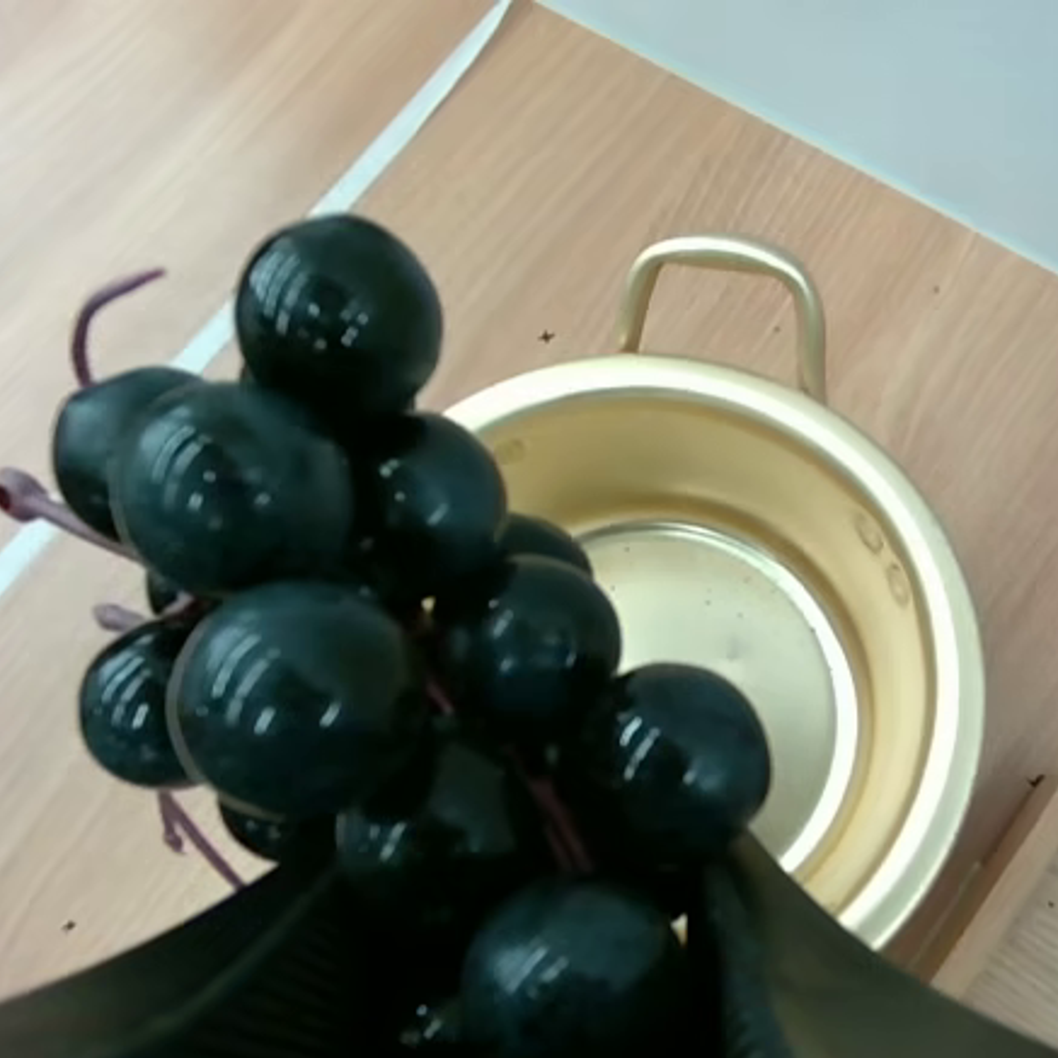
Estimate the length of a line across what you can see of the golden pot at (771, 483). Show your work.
Physical size ≈ 14.4 cm
Edges: (620, 334), (960, 819)
Size in pixels = √((960 - 620)² + (819 - 334)²) = 592 px
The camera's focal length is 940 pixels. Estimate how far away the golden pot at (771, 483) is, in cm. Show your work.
Depth = focal length · physical size / size in pixels = 940 · 14.4 / 592 = 22.9 cm
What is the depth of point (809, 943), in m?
0.081
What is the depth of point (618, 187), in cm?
34.2
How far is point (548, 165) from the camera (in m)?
0.348
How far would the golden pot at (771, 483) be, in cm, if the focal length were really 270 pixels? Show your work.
Depth = focal length · physical size / size in pixels = 270 · 14.4 / 592 = 6.6 cm
